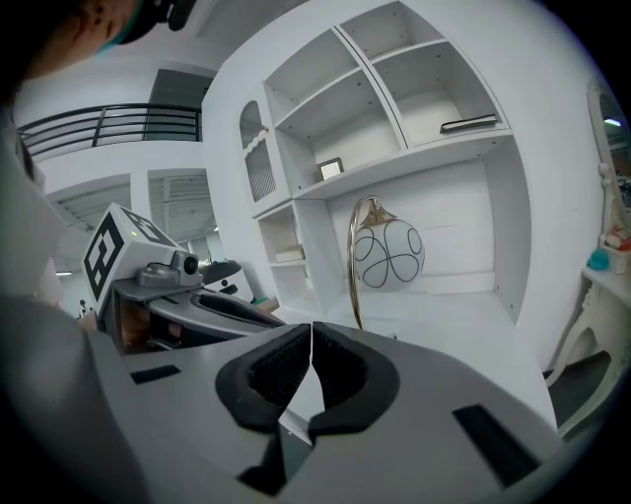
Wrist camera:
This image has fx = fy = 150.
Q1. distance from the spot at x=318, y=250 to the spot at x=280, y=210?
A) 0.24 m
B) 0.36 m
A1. A) 0.24 m

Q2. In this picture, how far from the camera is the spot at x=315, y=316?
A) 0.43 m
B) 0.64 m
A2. B) 0.64 m

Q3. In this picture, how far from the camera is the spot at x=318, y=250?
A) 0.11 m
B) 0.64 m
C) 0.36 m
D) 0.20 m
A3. B) 0.64 m

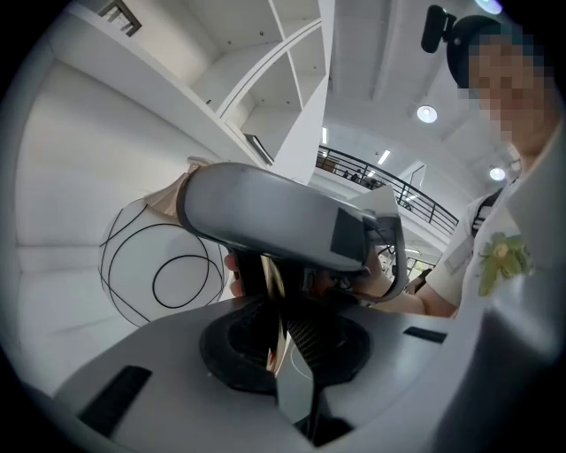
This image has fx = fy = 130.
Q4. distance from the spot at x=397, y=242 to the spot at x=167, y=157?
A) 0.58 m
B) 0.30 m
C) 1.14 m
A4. A) 0.58 m

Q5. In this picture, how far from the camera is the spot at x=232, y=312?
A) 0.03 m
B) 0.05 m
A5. B) 0.05 m

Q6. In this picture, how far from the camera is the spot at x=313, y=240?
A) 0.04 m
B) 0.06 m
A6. B) 0.06 m

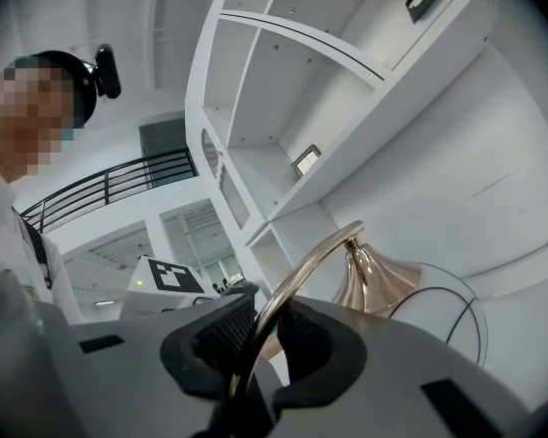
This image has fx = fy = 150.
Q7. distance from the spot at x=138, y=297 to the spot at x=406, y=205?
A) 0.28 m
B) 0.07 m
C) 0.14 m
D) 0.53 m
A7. D) 0.53 m

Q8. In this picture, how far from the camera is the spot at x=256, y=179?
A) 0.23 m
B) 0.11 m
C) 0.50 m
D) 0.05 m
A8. C) 0.50 m

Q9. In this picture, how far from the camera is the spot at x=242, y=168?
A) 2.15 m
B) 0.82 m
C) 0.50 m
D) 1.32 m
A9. C) 0.50 m

